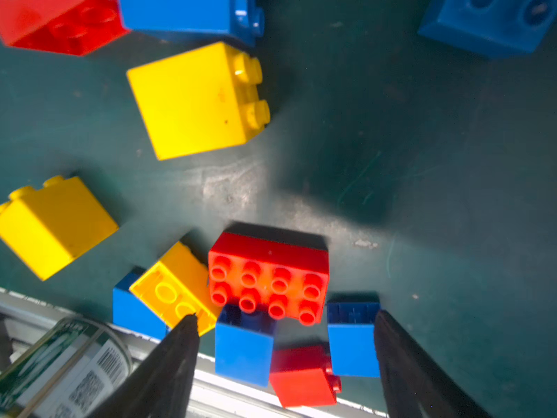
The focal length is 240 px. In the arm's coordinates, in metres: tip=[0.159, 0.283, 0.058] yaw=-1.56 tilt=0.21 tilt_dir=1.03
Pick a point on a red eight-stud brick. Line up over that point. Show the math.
Red eight-stud brick: at (269, 278)
Going straight down, the gripper lands at: (287, 280)
Error right in the picture ≈ -0.010 m
Error up in the picture ≈ -0.003 m
Picture right, in the arm's axes = (cos(yaw), sin(yaw)) = (cos(-1.56), sin(-1.56)) = (0.011, -1.000)
Picture up, in the arm's axes = (-sin(yaw), cos(yaw)) = (1.000, 0.011)
Move = error right · picture right + error up · picture up = -0.010 · (0.011, -1.000) + (-0.003) · (1.000, 0.011) = (-0.003, 0.010) m
Target = tip + move = (0.159, 0.283) + (-0.003, 0.010) = (0.156, 0.293) m
Length of the move = √((-0.003)² + 0.010²) = 0.010 m
Lined up before the move (within 0.02 m)? 0.010 < 0.02, so yes
